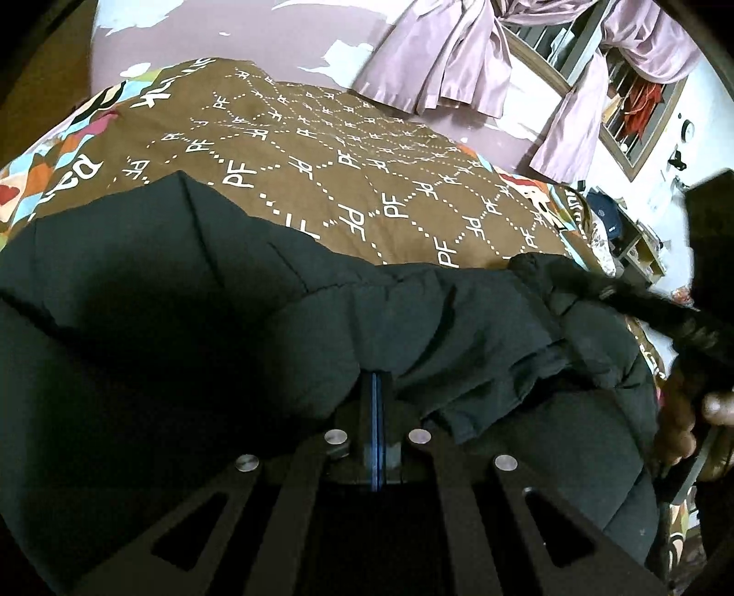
which is nearer, the spot at pixel 427,155 or the spot at pixel 541,178
A) the spot at pixel 427,155
B) the spot at pixel 541,178
=> A
what is the distance from camera to the spot at pixel 532,128 minus the distance to the spot at pixel 231,122
A) 0.99 m
B) 0.25 m
C) 0.50 m
=> C
From the camera's point of view, is the spot at pixel 434,182 more than 0.2 m away?
A) Yes
B) No
=> A
Tell me the distance from the viewpoint to the spot at pixel 346,354.
A) 0.11 m
B) 0.06 m
C) 0.20 m
=> A
Give me the range from the camera to the spot at pixel 403,338.
A) 0.07 m
B) 0.13 m
=> B
Distance, the spot at pixel 434,182 to the spot at pixel 346,354?
A) 0.61 m
B) 0.30 m
C) 1.24 m
=> B
